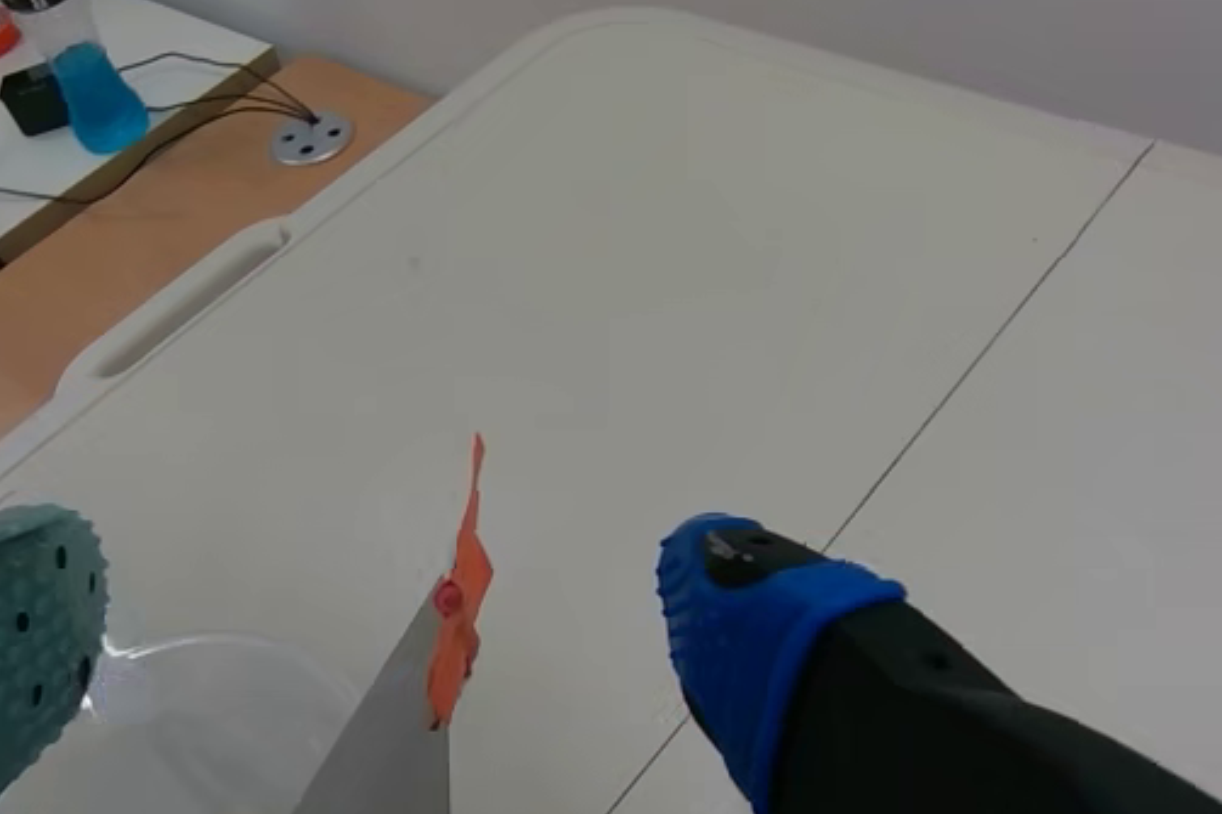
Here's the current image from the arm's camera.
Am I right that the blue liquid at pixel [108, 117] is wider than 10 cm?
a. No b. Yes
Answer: a. No
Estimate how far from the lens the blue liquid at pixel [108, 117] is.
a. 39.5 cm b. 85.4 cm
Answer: b. 85.4 cm
